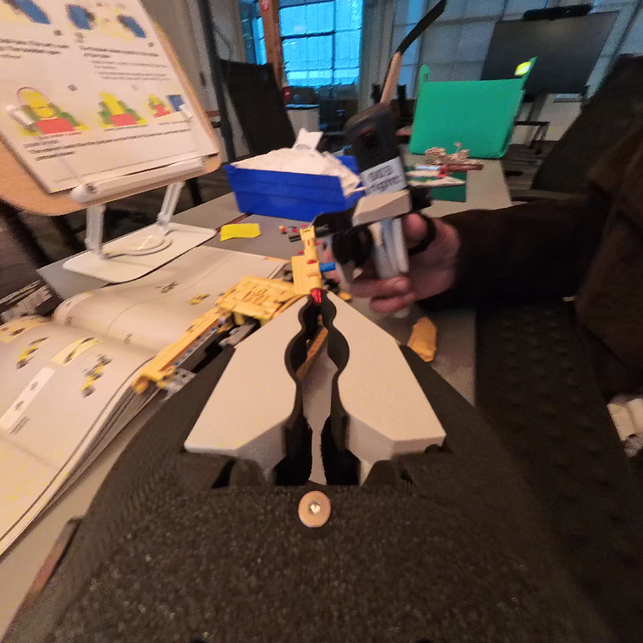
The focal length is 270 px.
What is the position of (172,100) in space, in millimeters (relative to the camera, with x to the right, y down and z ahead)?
(-243, -360, 439)

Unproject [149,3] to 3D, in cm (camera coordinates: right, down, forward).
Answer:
(-202.1, -373.0, 316.5)

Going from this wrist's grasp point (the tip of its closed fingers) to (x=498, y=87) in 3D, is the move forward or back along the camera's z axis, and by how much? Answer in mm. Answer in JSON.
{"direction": "forward", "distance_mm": 887}

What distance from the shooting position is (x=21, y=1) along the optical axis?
0.30 metres

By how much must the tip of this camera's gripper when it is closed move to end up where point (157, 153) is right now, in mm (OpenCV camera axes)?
(-250, -242, 259)

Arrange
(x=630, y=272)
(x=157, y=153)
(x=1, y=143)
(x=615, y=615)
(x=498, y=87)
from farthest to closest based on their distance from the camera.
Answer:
1. (x=498, y=87)
2. (x=157, y=153)
3. (x=1, y=143)
4. (x=630, y=272)
5. (x=615, y=615)

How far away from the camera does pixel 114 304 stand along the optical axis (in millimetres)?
325

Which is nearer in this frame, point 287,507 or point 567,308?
point 287,507

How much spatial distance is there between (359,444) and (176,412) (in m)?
0.05

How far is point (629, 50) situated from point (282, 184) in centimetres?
716.1

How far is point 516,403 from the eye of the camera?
0.23 meters

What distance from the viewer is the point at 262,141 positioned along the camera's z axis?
4.230 ft

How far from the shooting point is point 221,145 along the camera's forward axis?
14.391 ft

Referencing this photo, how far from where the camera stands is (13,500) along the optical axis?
7.43 inches

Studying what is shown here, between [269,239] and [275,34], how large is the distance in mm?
4491

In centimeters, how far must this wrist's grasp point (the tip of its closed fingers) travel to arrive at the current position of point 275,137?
155.6

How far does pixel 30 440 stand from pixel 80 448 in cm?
4.8

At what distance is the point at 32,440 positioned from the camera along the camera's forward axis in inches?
8.38

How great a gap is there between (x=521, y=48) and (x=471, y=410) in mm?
6275

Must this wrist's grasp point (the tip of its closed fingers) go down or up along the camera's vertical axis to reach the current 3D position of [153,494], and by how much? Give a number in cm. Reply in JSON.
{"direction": "down", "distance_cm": 5.0}

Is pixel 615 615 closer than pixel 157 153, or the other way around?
pixel 615 615

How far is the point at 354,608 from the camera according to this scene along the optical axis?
0.128 ft

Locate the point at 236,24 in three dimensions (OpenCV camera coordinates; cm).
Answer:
(-137.1, -477.7, 434.1)

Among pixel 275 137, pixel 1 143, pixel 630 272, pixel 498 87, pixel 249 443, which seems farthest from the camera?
pixel 275 137

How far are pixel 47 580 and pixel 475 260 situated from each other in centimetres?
41.8

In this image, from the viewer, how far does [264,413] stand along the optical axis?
2.83 inches

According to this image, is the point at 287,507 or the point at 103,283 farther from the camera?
the point at 103,283
